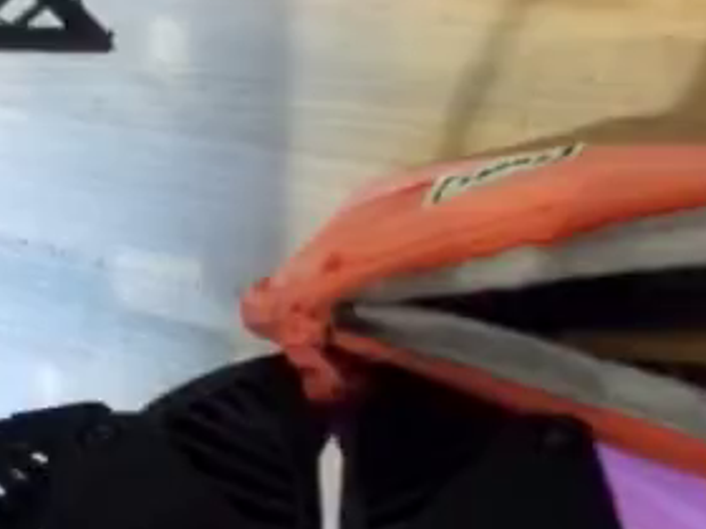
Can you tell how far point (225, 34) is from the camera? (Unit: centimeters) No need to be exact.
27 cm

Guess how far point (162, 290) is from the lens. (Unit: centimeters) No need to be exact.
30 cm

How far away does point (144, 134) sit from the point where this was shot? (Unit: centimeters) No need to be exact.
29 cm

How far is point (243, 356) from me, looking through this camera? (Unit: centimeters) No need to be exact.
30 cm

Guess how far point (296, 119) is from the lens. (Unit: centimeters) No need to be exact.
27 cm

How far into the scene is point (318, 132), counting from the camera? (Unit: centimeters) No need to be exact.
27 cm

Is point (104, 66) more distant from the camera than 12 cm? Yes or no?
Yes

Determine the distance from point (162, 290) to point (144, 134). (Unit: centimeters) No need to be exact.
5 cm

